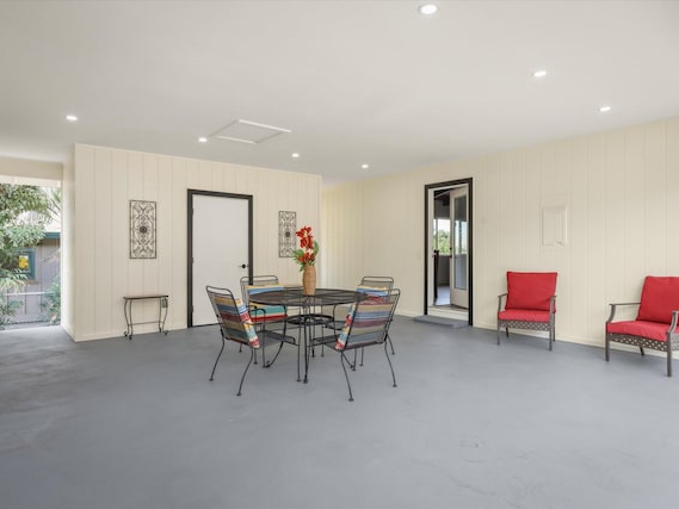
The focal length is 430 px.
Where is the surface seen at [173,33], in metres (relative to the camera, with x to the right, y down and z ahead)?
(-1.11, -1.48, 2.93)

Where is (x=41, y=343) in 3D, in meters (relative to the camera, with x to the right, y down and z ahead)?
(-3.81, 1.14, 5.60)

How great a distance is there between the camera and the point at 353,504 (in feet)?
6.47

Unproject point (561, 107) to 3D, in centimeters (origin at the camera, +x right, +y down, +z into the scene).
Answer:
(225, -149, 438)

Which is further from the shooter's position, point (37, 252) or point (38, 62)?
point (37, 252)

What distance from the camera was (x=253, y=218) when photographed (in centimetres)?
734

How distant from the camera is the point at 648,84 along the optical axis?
3.75m

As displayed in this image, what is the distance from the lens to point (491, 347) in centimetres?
526

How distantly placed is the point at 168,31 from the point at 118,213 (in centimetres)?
386

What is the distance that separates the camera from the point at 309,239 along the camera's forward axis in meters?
4.39

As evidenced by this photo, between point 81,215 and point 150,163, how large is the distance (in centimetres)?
118

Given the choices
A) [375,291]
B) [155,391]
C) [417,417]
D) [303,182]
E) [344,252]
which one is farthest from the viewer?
[344,252]

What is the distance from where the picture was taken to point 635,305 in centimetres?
499

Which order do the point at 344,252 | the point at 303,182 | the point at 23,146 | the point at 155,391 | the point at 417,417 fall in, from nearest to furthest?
the point at 417,417
the point at 155,391
the point at 23,146
the point at 303,182
the point at 344,252

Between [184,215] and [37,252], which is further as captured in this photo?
[37,252]

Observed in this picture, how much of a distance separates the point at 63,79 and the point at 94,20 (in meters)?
1.19

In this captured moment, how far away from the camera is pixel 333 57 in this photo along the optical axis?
3.28m

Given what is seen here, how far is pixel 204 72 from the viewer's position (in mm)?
3549

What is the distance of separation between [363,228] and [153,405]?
6181mm

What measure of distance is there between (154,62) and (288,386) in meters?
2.81

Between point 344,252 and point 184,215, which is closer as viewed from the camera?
point 184,215

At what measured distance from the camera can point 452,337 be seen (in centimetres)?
585

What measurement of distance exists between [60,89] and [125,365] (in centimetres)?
269
